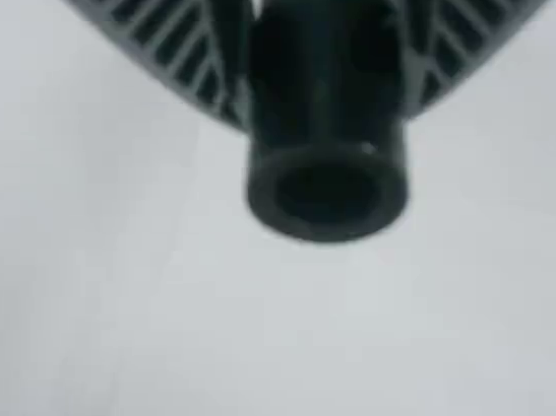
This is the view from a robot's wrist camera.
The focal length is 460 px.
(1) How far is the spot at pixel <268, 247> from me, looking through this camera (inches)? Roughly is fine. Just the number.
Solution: 9
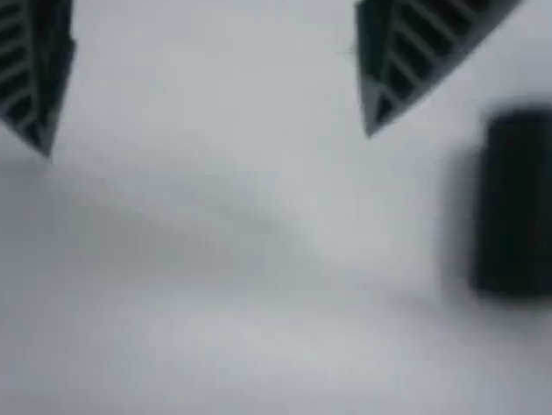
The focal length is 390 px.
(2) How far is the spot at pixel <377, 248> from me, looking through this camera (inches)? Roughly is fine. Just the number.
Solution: 6
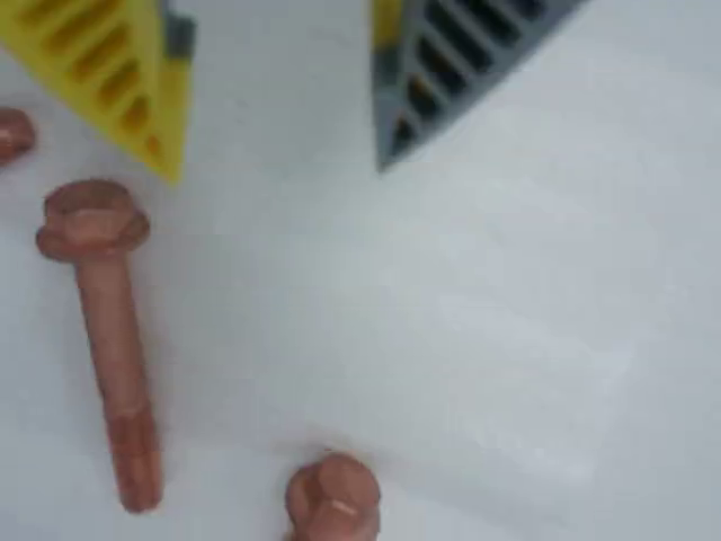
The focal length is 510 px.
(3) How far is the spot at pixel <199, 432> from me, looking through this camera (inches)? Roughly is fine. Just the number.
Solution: 6
